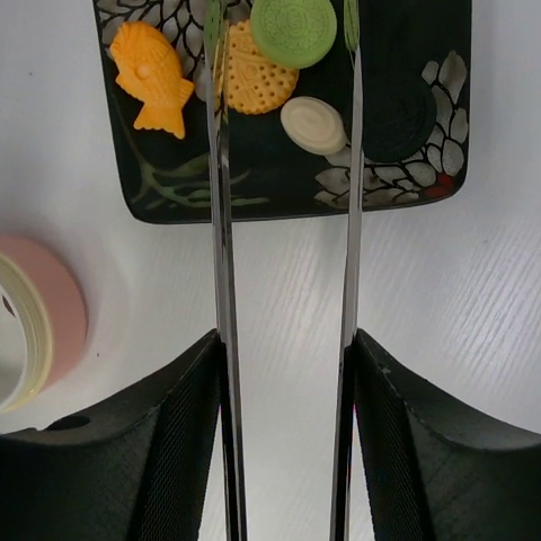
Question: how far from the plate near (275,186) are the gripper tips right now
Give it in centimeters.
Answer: ~12.1 centimeters

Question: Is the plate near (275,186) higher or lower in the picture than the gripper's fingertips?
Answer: higher

